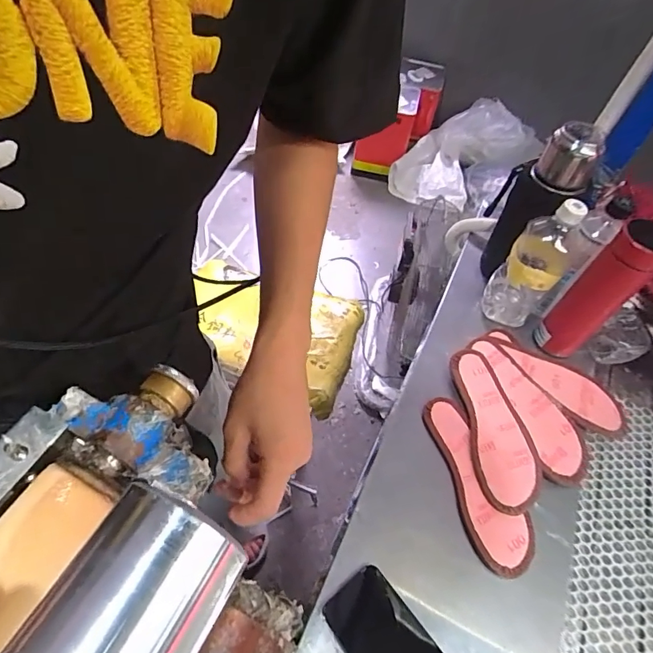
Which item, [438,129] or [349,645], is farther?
[438,129]

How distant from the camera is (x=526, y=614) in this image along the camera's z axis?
474 millimetres

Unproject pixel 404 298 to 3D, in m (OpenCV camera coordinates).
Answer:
(0.211, -0.076, 1.234)

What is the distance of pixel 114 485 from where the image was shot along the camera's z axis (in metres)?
0.267

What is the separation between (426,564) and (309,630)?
0.145m

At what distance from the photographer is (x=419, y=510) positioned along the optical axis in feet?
1.777

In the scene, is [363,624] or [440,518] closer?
[363,624]

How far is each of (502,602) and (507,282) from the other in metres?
0.413

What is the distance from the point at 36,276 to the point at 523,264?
22.15 inches

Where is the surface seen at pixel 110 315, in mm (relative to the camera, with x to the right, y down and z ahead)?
(-161, -8, 331)

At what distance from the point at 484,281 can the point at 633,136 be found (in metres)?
0.277

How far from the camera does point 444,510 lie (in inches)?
21.45

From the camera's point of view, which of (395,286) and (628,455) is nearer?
(628,455)

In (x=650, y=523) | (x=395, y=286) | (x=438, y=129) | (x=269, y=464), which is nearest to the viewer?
(x=269, y=464)

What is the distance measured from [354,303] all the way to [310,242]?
61.0 centimetres

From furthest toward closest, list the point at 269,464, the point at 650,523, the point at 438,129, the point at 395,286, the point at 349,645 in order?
the point at 438,129 → the point at 395,286 → the point at 650,523 → the point at 349,645 → the point at 269,464

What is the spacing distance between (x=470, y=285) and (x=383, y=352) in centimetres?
72.7

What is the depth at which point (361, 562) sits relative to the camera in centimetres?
50.9

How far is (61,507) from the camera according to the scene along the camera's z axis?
0.245 metres

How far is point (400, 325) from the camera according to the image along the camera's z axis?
1.219 meters

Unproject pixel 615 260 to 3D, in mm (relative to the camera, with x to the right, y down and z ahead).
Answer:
(357, -82, 567)

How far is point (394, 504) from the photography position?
54.3 cm

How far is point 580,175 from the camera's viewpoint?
2.029 ft
